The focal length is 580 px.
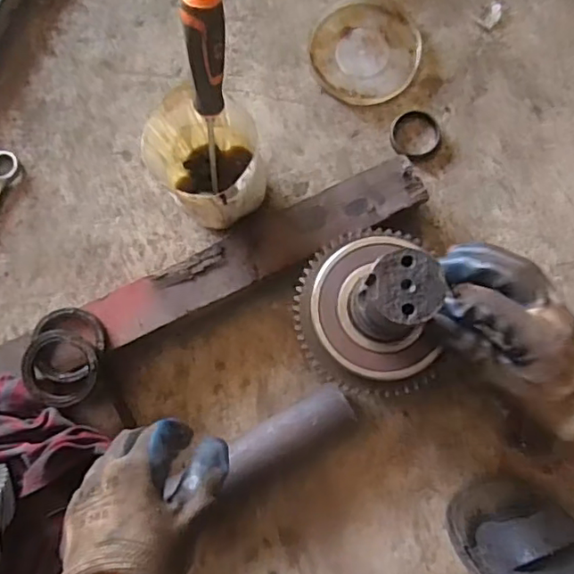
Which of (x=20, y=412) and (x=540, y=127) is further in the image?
(x=540, y=127)

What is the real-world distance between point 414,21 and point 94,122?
1.162ft

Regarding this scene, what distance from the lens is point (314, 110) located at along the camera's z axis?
0.604 meters

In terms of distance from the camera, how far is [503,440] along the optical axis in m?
0.545

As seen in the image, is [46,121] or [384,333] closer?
[384,333]

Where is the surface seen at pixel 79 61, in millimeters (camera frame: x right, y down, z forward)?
(-221, -241, 619)

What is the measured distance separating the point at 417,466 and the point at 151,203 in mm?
372

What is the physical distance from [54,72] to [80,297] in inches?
9.62

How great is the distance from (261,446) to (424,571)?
195mm

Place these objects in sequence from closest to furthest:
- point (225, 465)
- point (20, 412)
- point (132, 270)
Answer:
1. point (225, 465)
2. point (20, 412)
3. point (132, 270)

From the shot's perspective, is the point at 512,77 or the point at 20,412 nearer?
the point at 20,412

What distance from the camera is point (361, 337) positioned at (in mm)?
427

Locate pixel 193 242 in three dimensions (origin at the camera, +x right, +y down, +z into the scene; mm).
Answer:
(-95, -45, 589)

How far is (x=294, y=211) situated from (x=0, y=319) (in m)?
0.316

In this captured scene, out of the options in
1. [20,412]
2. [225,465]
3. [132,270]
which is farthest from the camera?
[132,270]

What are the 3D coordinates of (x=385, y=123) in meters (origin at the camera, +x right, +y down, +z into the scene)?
(0.101, -0.168, 0.591)

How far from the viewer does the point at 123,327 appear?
0.524m

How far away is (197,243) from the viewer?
589 millimetres

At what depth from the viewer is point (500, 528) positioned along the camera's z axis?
501 millimetres

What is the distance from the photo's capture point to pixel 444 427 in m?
0.550

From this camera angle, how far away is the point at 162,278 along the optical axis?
0.529 metres

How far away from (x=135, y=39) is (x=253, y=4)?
0.133m

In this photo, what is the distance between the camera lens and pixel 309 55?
612mm
